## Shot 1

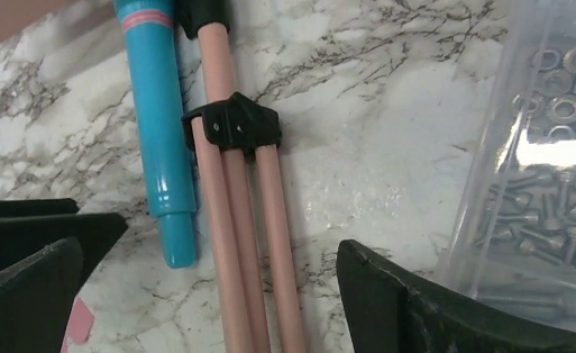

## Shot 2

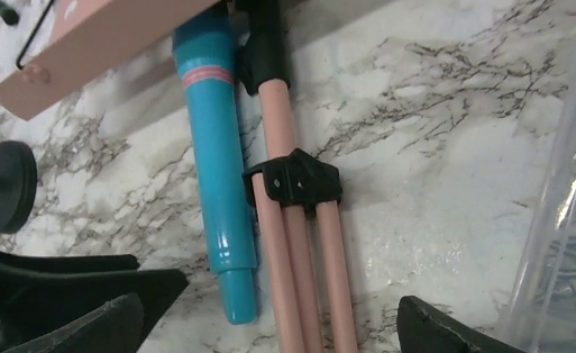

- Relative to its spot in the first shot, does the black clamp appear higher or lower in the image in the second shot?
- lower
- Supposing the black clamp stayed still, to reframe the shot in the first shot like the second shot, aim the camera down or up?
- up
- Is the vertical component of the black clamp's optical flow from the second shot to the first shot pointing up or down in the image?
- up
